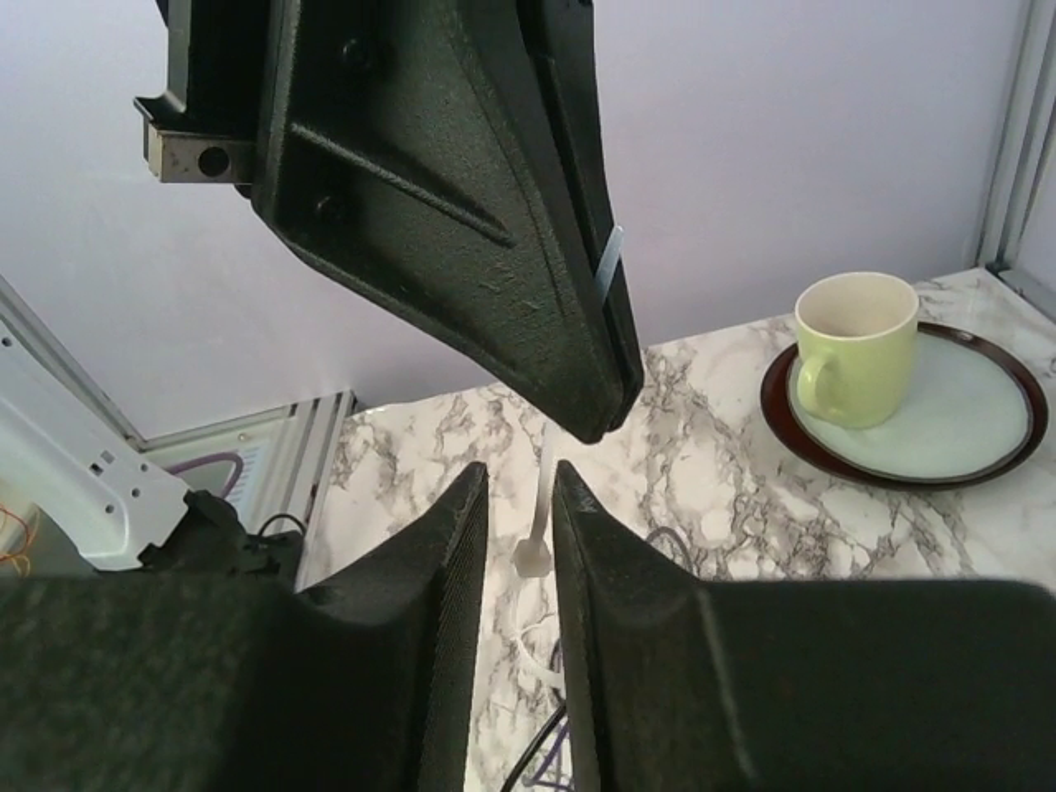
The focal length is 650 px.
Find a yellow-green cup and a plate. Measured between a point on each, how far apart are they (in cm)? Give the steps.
Yellow-green cup: at (855, 317), depth: about 50.4 cm
Plate: at (969, 421), depth: about 49.0 cm
Offset in the image plane: about 11.4 cm
Depth offset = 50.4 - 49.0 = 1.4 cm
Total distance = sqrt(offset in the image plane^2 + depth offset^2) = sqrt(11.4^2 + 1.4^2) = 11.5 cm
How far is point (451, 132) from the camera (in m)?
0.11
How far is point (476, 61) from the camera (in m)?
0.10
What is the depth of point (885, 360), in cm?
45.9
